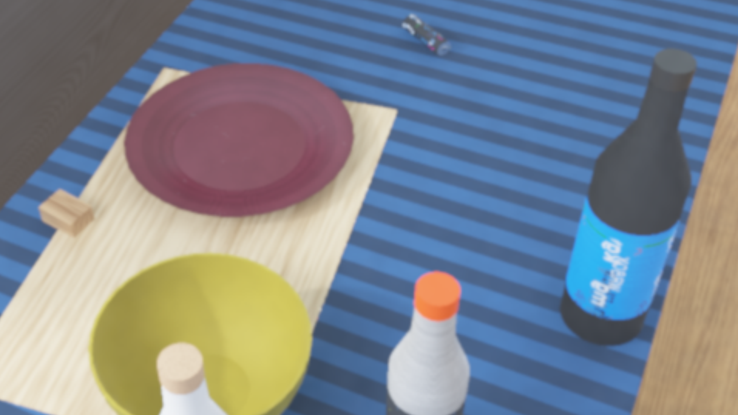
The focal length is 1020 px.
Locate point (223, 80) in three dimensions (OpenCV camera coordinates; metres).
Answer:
(-0.176, -0.152, 1.217)

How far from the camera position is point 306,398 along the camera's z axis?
926 millimetres

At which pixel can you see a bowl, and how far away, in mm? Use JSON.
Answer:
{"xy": [215, 318], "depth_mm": 957}

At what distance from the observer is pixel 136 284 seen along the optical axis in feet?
3.002

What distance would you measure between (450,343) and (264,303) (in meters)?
0.246

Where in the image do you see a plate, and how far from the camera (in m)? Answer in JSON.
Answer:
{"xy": [238, 139], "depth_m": 1.158}

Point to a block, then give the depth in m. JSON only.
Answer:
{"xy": [67, 213], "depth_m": 1.047}

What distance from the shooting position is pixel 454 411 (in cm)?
78.8

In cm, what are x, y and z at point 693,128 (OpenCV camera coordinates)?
(36.0, -8.9, 119.6)

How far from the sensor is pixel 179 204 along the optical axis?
3.492 feet

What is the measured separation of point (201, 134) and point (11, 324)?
0.318m

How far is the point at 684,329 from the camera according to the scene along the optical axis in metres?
1.923

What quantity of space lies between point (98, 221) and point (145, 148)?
4.29 inches

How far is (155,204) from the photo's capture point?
108.9cm

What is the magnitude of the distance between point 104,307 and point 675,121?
495 mm

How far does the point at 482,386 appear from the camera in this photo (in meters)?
0.944

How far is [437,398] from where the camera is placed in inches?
30.17
